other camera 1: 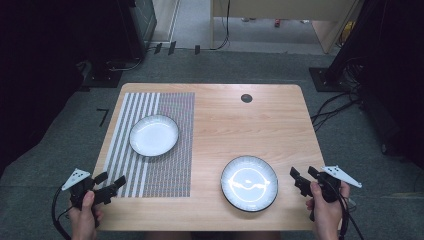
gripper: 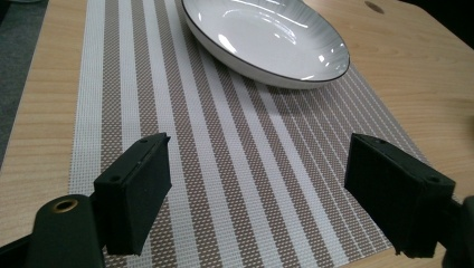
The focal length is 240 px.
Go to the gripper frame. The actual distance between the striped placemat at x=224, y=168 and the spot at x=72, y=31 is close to 17 centimeters.
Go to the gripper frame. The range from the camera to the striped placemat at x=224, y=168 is 17 centimeters.
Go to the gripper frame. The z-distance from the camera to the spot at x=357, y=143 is 9 centimeters.
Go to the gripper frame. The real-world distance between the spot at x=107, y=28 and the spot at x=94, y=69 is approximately 5 centimeters.
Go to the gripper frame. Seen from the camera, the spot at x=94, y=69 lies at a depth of 18 centimeters.
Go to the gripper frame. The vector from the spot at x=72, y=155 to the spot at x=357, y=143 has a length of 15 centimeters.
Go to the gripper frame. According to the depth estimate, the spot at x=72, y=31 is 19 centimeters from the camera.
